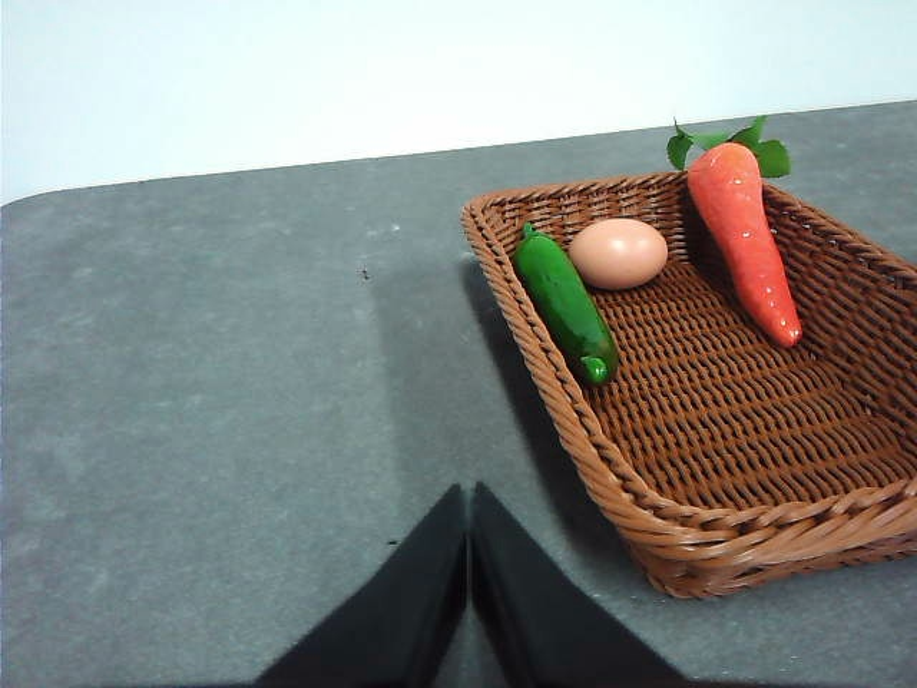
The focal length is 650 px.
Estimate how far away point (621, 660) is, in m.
0.069
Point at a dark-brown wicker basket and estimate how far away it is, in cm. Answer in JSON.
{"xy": [745, 446], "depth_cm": 29.0}
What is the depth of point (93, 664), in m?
0.230
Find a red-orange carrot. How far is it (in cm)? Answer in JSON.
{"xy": [745, 237], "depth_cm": 37.6}
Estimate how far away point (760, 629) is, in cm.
22.9
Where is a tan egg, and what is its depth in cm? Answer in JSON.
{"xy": [616, 254], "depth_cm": 38.8}
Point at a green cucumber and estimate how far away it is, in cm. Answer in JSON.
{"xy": [566, 304], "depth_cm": 34.7}
